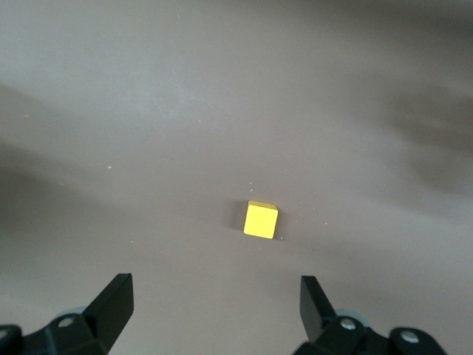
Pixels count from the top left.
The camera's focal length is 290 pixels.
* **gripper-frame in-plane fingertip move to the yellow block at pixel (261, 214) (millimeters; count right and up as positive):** (54, -39)
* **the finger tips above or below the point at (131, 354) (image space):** above
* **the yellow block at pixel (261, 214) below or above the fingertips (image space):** above
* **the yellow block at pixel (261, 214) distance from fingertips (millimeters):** 326
